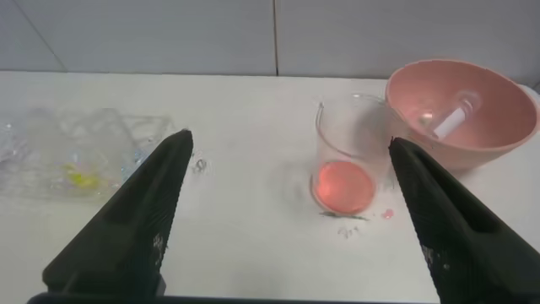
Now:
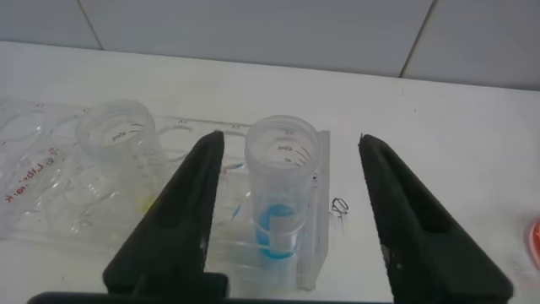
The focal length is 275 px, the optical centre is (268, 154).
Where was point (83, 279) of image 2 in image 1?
[38, 213]
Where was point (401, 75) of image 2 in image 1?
[277, 74]
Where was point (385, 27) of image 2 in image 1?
[250, 42]
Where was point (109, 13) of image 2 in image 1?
[64, 46]
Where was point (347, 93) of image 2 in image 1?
[232, 90]
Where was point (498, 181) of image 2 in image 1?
[313, 143]
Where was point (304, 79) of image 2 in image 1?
[204, 83]
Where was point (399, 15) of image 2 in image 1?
[256, 33]
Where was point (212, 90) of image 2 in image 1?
[137, 95]
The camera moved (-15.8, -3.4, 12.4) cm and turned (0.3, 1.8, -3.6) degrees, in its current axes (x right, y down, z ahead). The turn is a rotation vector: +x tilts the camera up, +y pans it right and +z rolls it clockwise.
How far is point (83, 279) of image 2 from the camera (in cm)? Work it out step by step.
Match in image 1: (38, 213)
Lens distortion: small
With the camera's turn undone = (38, 213) rotated by (-0.3, -1.8, 3.6) degrees = (19, 201)
Disparity in y = 201 - 279 = -78 px
Pixels from centre = 201 - 154 = 47 px
Depth = (focal length * move down - pixels from centre * move ahead) / disparity = (275 * (-3.4) - 47 * 12.4) / (-78) = (-935 - 582.8) / (-78) = -1517.8 / (-78) = 19.5 cm
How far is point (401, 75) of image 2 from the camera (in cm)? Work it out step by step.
Match in image 1: (277, 74)
Lens distortion: small
With the camera's turn undone = (277, 74) rotated by (-0.3, -1.8, 3.6) degrees = (273, 76)
Disparity in x = 273 - 401 = -128 px
Pixels from centre = 273 - 268 = 5 px
Depth = (focal length * move right - pixels from centre * move ahead) / disparity = (275 * (-15.8) - 5 * 12.4) / (-128) = (-4345 - 62) / (-128) = -4407 / (-128) = 34.4 cm
